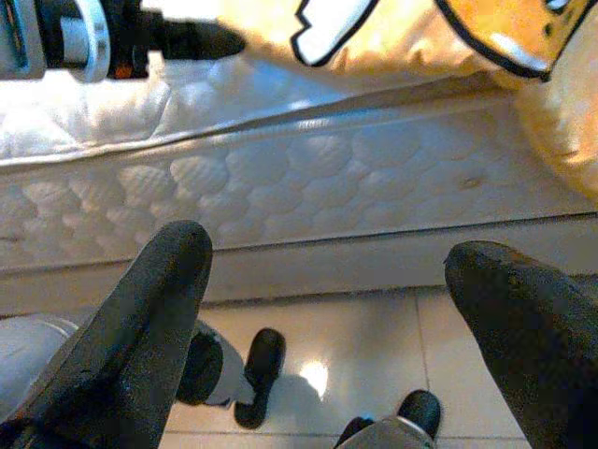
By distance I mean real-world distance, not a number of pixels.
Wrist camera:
point [327, 239]–point [580, 137] distance	324 mm
farther item, point [172, 299] vs point [138, 21]	Point [138, 21]
sensor-to-point [519, 82] distance	274 mm
distance between point [172, 299] and point [189, 326]	13 mm
point [138, 21] to point [295, 219] straight line	306 mm
depth of point [189, 326]	84 mm
